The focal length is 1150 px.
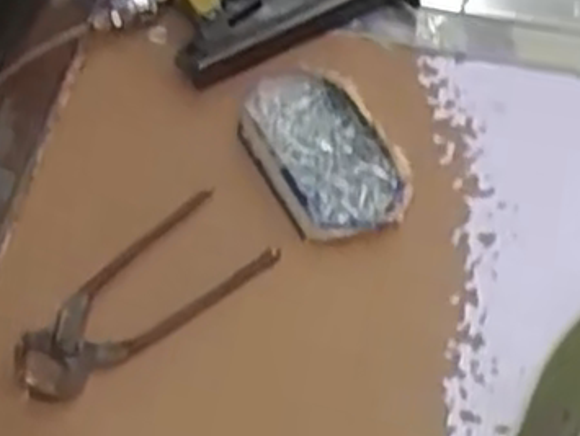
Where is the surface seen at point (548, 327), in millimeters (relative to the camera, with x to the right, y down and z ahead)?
(160, 68, 711)

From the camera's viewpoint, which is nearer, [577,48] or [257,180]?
[257,180]

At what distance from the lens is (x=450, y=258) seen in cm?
74.0

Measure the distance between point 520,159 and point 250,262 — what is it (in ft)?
0.709

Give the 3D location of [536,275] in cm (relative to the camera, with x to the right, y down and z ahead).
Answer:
(15.7, 3.6, 73.2)

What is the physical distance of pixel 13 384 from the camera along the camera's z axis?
27.25 inches

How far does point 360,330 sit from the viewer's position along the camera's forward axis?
0.715 metres

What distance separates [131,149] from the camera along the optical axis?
2.564ft

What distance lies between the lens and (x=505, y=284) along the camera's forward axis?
729 mm

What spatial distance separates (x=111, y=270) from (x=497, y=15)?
1.207ft

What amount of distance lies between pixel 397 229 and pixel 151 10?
248 millimetres

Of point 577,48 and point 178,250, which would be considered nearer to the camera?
point 178,250

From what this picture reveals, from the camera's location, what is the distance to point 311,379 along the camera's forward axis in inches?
27.91

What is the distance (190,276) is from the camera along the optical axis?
732 millimetres

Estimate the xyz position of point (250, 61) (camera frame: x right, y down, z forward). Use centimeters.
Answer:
(-2.8, -11.2, 82.0)

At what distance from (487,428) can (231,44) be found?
33.0 cm

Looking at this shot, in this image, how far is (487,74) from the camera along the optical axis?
0.831 meters

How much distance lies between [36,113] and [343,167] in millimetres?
219

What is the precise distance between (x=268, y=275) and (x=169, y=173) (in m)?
0.101

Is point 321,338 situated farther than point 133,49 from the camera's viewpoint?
No

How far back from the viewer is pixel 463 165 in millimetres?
791
